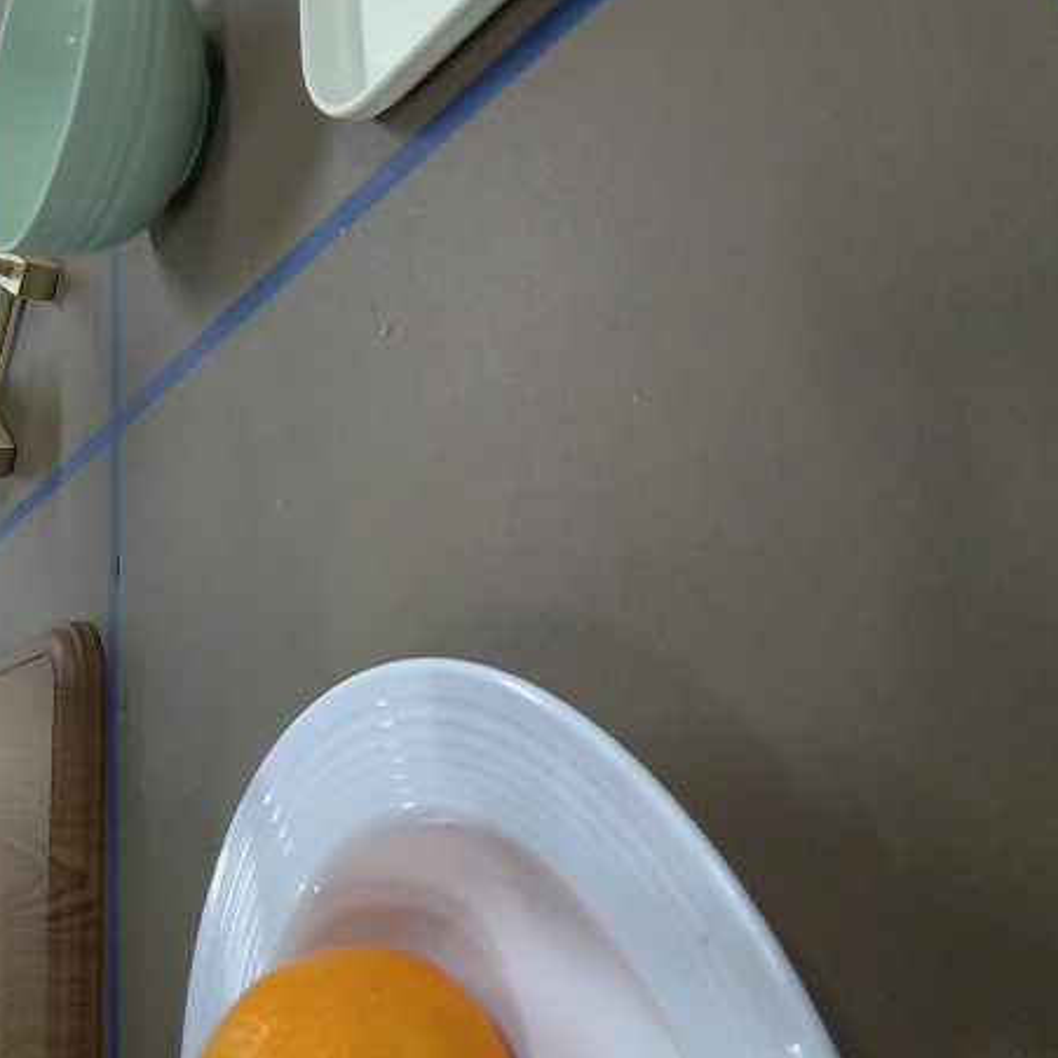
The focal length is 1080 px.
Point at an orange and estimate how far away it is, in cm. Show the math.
Location: (360, 1023)
Edge pixels: (219, 1023), (491, 1023)
Apparent size = 491 - 219 = 272 px
Real size ~ 5.7 cm
Depth = focal length * real size / apparent size = 1080 * 5.7 / 272 = 22.6 cm
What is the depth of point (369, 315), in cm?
31.4
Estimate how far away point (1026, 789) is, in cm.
15.8
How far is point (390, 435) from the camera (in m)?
0.299
